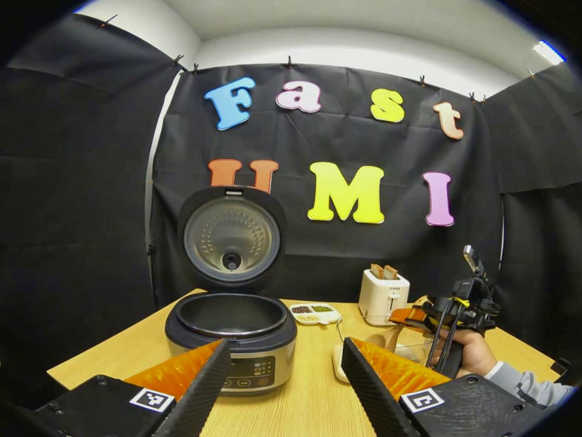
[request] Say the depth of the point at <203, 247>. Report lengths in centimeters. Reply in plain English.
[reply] Depth: 45.2 cm.
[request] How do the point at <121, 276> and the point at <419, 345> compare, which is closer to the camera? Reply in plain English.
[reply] the point at <419, 345>
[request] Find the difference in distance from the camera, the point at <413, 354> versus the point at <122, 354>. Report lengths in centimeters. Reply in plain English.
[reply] 7.9 cm farther.
